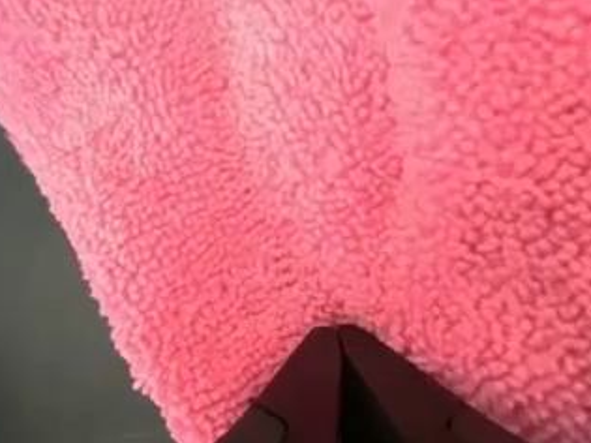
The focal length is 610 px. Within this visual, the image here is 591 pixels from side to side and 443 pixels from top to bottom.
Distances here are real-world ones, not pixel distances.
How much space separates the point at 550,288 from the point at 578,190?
0.045ft

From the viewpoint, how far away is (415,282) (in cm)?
9.4

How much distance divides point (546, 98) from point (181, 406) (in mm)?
81

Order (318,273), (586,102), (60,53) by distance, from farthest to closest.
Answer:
1. (60,53)
2. (318,273)
3. (586,102)

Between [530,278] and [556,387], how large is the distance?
0.60 inches

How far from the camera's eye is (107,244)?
0.407ft

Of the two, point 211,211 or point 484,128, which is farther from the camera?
point 211,211

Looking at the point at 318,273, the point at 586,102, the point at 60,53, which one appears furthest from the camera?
the point at 60,53

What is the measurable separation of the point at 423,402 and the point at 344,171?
41mm

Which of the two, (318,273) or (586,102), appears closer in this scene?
(586,102)

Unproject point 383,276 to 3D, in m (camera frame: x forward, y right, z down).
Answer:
(0.097, 0.014, 0.009)

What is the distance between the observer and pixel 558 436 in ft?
0.273

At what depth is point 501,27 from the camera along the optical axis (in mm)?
86

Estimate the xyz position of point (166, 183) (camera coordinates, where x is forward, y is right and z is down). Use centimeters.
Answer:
(11.9, -2.6, -0.8)

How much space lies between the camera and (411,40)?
0.092 meters

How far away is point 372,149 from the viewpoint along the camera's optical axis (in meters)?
0.097

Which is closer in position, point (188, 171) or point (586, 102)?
point (586, 102)

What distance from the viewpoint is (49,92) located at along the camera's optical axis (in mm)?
132

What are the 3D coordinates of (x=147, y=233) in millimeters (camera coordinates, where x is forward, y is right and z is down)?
(120, -30, 2)

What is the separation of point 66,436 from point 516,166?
0.416 feet

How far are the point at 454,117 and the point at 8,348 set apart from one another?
0.136 m

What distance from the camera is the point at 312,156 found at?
0.336 ft

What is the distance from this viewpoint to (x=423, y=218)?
9.3 centimetres
